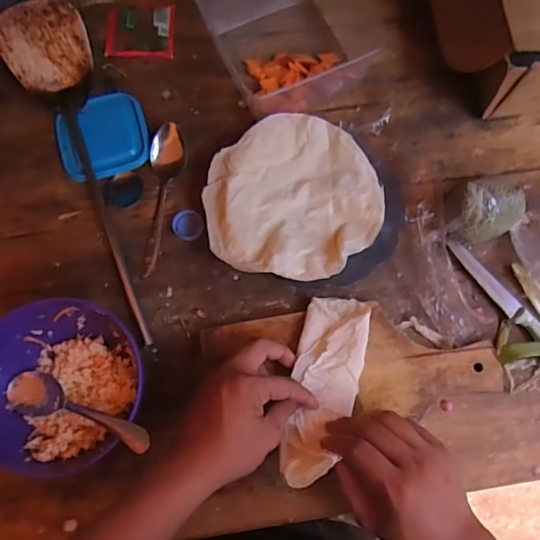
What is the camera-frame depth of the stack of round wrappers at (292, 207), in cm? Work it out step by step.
Opposite edges: (200, 197), (384, 197)
Physical size across the view: about 19.8 cm
Size in pixels = 384 - 200 = 184 px
Focal length: about 500 px
Depth = focal length * physical size / size in pixels = 500 * 19.8 / 184 = 53.8 cm
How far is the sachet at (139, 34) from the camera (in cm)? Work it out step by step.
Opposite edges: (105, 30), (174, 30)
Physical size across the view: about 8.2 cm
Size in pixels = 174 - 105 = 69 px
Depth = focal length * physical size / size in pixels = 500 * 8.2 / 69 = 59.4 cm
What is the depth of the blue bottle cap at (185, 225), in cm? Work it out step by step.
Opposite edges: (171, 225), (204, 225)
Physical size across the view: about 3.6 cm
Size in pixels = 204 - 171 = 33 px
Depth = focal length * physical size / size in pixels = 500 * 3.6 / 33 = 54.5 cm
